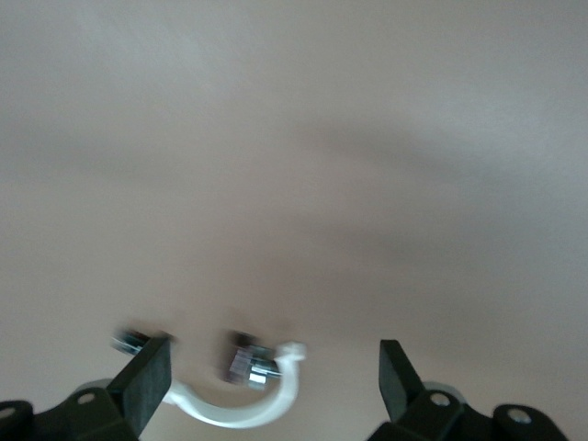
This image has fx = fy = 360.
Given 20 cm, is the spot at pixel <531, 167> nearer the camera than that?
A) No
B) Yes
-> A)
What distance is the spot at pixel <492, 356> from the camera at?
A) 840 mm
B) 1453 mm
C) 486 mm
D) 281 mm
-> C)
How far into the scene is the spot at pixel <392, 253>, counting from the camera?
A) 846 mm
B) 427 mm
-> B)
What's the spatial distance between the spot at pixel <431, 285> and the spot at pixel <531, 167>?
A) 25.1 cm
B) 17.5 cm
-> B)
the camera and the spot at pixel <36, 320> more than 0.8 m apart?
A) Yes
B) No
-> B)
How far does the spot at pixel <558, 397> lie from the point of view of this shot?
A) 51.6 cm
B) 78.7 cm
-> A)
